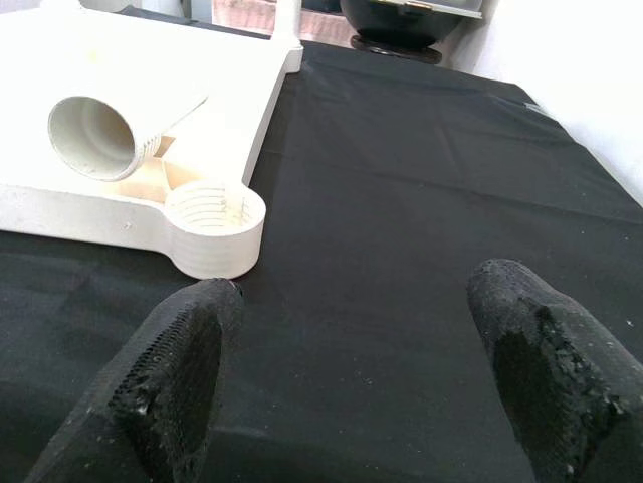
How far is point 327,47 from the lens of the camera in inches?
33.13

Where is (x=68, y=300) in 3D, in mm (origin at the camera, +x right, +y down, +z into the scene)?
(-143, 36, 229)

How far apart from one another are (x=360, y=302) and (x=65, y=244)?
0.641 ft

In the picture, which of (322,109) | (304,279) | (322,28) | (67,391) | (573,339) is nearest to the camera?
(573,339)

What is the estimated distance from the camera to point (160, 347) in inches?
2.62

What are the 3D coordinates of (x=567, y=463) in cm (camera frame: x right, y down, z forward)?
(3.9, 3.6, 6.5)

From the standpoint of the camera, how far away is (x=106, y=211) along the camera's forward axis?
24.3 cm

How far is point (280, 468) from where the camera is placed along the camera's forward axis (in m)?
0.184

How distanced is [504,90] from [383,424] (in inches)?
30.30

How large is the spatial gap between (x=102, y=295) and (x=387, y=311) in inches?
6.88

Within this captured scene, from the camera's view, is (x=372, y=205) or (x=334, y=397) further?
(x=372, y=205)

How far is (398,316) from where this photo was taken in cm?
26.7

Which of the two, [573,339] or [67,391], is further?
[67,391]

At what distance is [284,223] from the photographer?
323 millimetres

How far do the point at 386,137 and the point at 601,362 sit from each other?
18.35 inches

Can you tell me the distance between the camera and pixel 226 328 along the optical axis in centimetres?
8.8

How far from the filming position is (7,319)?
213mm

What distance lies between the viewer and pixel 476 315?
3.77 inches

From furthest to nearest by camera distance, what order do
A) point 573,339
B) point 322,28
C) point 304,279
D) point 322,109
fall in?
point 322,28 > point 322,109 > point 304,279 > point 573,339

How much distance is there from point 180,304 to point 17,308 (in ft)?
0.654

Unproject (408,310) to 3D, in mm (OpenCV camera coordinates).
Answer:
(58, 49, 273)

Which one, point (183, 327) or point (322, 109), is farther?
point (322, 109)

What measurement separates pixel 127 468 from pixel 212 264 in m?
0.196
